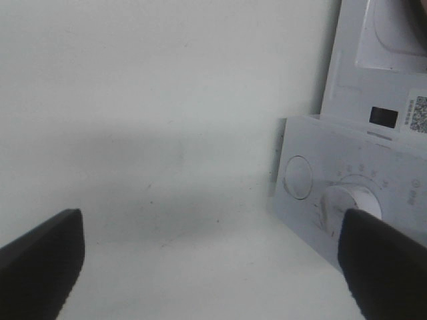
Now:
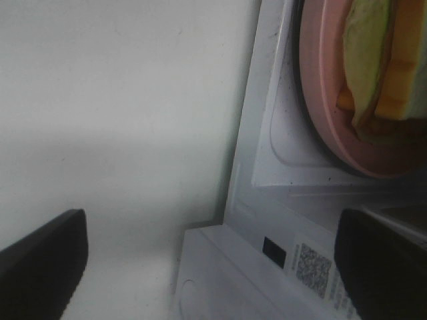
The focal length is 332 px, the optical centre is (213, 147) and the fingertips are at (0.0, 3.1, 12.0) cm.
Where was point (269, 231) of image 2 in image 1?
[376, 100]
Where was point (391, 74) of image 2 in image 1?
out of view
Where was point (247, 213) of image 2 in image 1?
[349, 94]
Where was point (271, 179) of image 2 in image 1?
[374, 62]
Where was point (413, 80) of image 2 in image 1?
out of view
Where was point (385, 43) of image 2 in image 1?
out of view
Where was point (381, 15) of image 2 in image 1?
out of view
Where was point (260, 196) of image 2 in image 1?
[365, 72]
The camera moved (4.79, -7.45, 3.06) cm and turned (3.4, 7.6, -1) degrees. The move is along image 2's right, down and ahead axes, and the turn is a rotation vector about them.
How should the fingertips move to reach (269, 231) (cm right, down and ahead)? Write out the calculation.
Match in image 1: (376, 100)
Lens distortion: small
Without the rotation = (376, 100) rotated by (-3.4, -7.6, 1) degrees = (324, 124)
Shift in y = 124 − 231 = -107 px
Pixels from centre = 124 − 147 = -23 px
Depth = (focal length × move down − pixels from centre × move ahead) / shift = (332 × (-7.45) − (-23) × 3.06) / (-107) = (-2473.4 − (-70.38)) / (-107) = -2403.02 / (-107) = 22.5 cm
Right of the camera = (x − centre x) × depth / focal length = (269 − 213) × 22.5 / 332 = 3.8 cm
Down from the camera = (y − centre y) × depth / focal length = (231 − 147) × 22.5 / 332 = 5.7 cm
From the fingertips = (right, down, depth) − fingertips = (3.8, 5.7, 22.5) − (0.0, 3.1, 12.0) = (3.8, 2.6, 10.5) cm
Would closing now pinch that exact spot? no
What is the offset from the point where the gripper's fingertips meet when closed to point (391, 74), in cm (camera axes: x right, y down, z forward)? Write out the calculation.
Match in image 1: out of view, so can't triangulate
Depth ≈ 24.0 cm
Right of the camera ≈ 12.7 cm
Down from the camera ≈ -5.2 cm
From the fingertips = (right, down, depth) − fingertips = (12.7, -5.2, 24.0) − (0.0, 3.1, 12.0) = (12.7, -8.3, 12.0) cm
Would closing now pinch that exact spot? no
